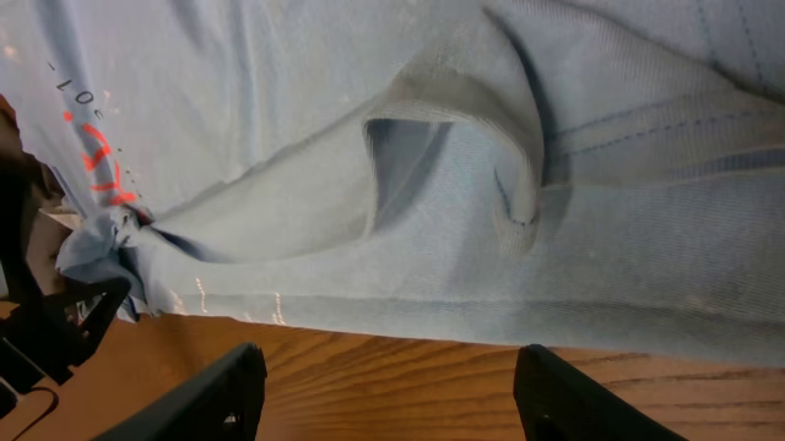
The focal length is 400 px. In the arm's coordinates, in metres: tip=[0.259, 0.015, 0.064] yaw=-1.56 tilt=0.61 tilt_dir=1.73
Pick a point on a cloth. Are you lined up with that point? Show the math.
Cloth: at (481, 172)
Where the gripper would land if lowered vertically: (501, 235)
Gap right in the picture ≈ -0.013 m
Gap up in the picture ≈ 0.021 m
Picture right, in the arm's axes = (cos(yaw), sin(yaw)) = (cos(-1.56), sin(-1.56)) = (0.011, -1.000)
Picture up, in the arm's axes = (-sin(yaw), cos(yaw)) = (1.000, 0.011)
Move = gap right × picture right + gap up × picture up = -0.013 × (0.011, -1.000) + 0.021 × (1.000, 0.011) = (0.021, 0.013) m
New position = tip + move = (0.259, 0.015) + (0.021, 0.013) = (0.280, 0.028) m
Length of the move = √(0.021² + 0.013²) = 0.025 m
Lined up (within 0.02 m)? 0.025 ≥ 0.02, so no
